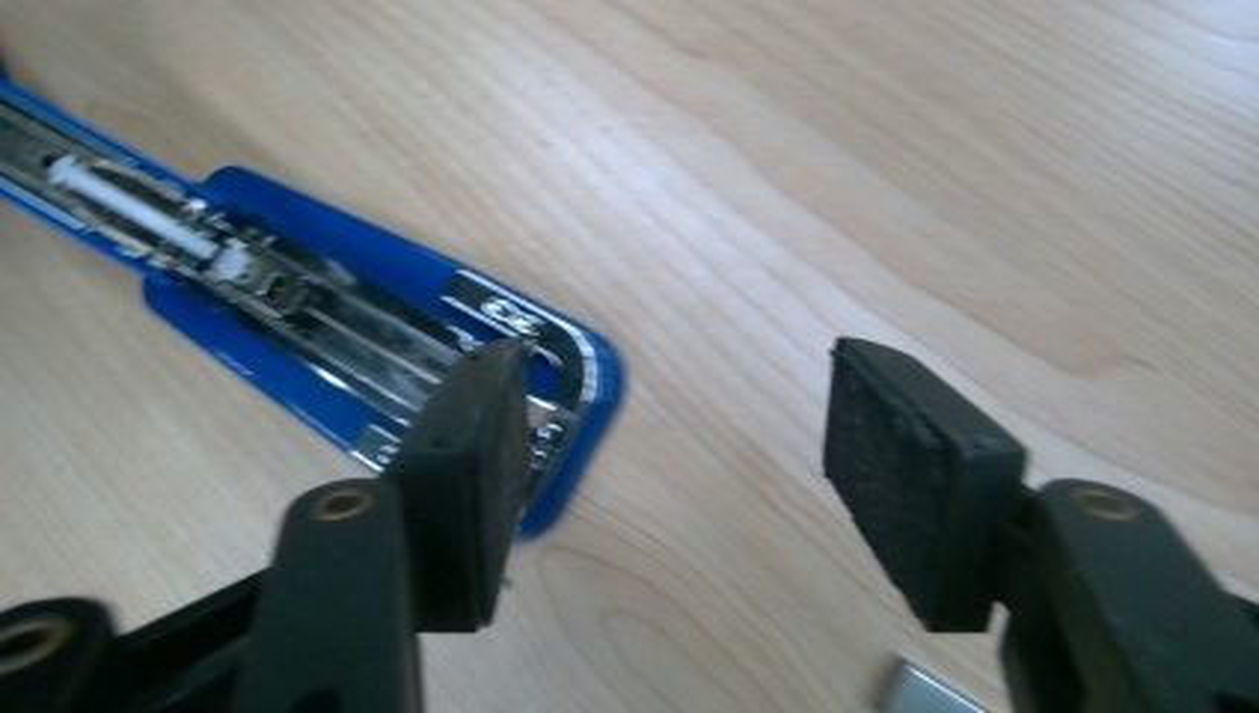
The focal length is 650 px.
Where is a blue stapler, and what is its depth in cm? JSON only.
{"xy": [331, 307], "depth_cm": 17.1}
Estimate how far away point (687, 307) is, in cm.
16.8
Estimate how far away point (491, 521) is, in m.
0.077
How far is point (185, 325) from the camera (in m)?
0.178
